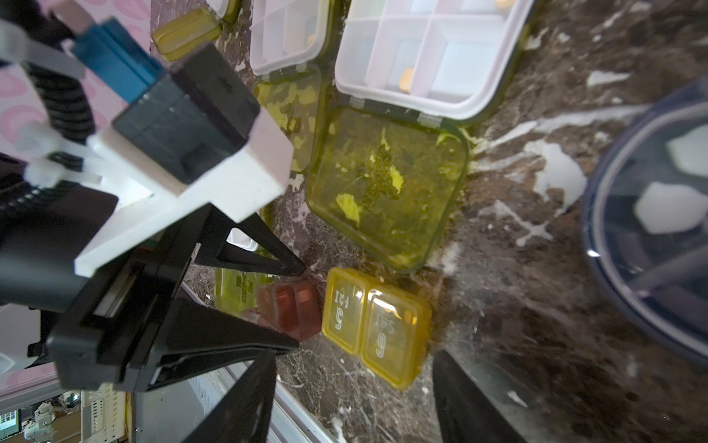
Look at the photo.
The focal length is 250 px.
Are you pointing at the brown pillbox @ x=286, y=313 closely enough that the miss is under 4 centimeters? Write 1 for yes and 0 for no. 0
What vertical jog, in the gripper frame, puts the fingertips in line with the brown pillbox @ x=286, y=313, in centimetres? 4.4 centimeters down
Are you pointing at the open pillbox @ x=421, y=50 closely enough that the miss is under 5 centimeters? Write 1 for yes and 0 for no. 0
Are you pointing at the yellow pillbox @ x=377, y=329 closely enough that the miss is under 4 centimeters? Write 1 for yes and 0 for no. 1
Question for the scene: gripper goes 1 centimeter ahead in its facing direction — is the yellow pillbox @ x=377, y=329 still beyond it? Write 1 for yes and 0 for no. 1
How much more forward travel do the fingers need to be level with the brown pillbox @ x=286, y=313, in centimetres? Around 6.7 centimeters
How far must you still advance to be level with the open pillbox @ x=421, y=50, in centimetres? Around 6.6 centimeters
